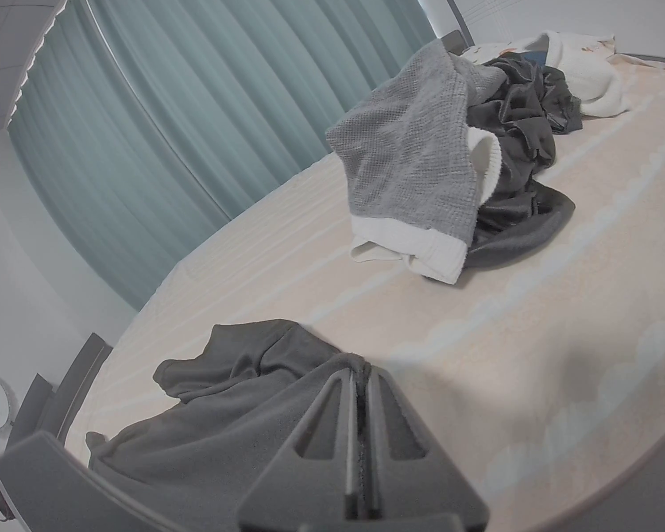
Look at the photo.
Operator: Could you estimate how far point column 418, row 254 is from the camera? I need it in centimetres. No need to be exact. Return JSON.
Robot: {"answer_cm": 15}
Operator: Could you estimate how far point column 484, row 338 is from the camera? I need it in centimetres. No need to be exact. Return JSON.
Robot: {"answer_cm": 11}
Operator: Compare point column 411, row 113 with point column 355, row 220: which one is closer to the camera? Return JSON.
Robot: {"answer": "point column 411, row 113"}
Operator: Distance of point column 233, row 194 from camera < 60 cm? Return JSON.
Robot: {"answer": false}
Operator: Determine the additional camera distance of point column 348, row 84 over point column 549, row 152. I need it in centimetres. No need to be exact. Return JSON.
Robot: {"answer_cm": 94}
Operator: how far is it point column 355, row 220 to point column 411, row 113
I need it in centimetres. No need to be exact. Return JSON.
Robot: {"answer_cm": 12}
